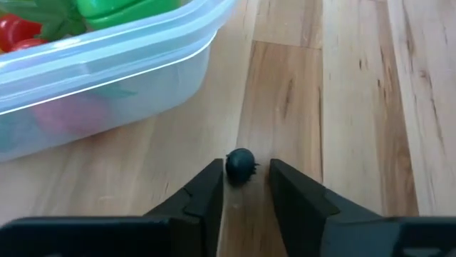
Query: Please state whether the tupperware at pixel (x=89, y=82) is down or up from the tiny dark berry at pixel (x=239, y=165) in the image frame. Return JSON.
Result: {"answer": "up"}
Query: The tiny dark berry at pixel (x=239, y=165) stays put; if you carried the tupperware at pixel (x=89, y=82) there, would you move it right or left across the image? Return JSON.
Result: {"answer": "right"}
Query: Imagine the robot picked up the tupperware at pixel (x=89, y=82) and placed it at the tiny dark berry at pixel (x=239, y=165). Would it have moved the object closer to the camera or farther from the camera? Return JSON.
Result: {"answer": "farther"}
